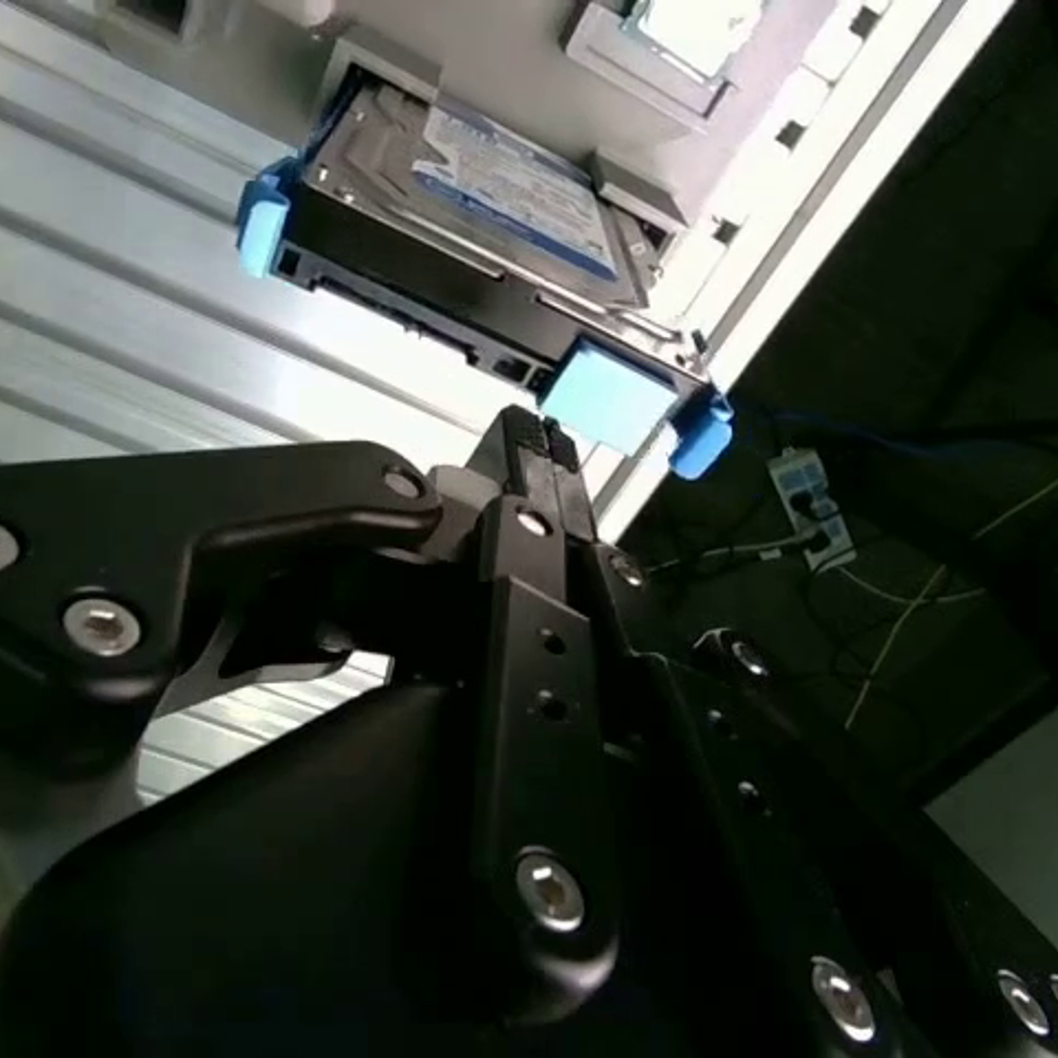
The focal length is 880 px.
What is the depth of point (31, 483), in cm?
8.1
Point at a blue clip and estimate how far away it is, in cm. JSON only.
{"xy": [702, 424], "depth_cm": 19.9}
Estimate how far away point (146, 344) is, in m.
0.367
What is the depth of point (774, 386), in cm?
127.6
